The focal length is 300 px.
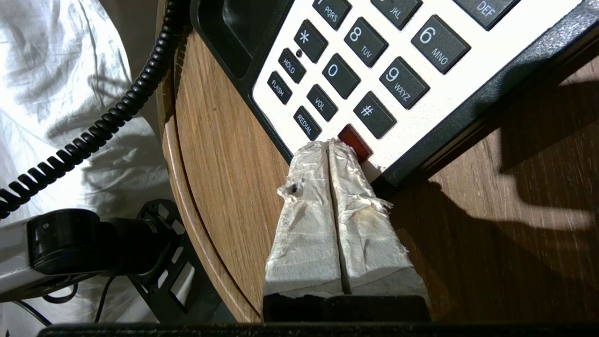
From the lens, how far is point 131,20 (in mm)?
386

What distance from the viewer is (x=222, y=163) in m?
0.231

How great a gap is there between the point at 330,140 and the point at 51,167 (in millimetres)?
223

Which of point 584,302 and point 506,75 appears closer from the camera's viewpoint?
point 506,75

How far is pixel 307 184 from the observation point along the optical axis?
96 mm

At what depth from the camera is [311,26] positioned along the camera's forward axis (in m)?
0.117

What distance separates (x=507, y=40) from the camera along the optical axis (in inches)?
2.98

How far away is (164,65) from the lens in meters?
0.244

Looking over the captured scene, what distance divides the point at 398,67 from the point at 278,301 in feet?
0.253

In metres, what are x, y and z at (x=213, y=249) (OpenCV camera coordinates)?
(-0.074, 0.067, 0.257)

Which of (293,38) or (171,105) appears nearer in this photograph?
(293,38)

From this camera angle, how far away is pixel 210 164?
0.794 feet

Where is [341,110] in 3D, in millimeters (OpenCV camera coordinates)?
(16, -23, 117)

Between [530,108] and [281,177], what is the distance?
0.130 meters

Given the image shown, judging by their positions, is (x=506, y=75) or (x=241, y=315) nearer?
(x=506, y=75)

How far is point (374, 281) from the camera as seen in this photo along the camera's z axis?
7.1 cm

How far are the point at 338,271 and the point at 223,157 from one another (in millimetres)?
175

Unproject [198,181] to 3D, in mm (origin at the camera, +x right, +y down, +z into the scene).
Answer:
(-87, 10, 258)

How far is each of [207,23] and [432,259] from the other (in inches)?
6.97

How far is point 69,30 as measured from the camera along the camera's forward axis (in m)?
0.364

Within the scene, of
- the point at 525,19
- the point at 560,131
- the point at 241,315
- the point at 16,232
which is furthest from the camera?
the point at 16,232

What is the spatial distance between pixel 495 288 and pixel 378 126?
88mm

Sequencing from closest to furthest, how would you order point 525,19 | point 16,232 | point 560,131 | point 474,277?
point 525,19 < point 560,131 < point 474,277 < point 16,232
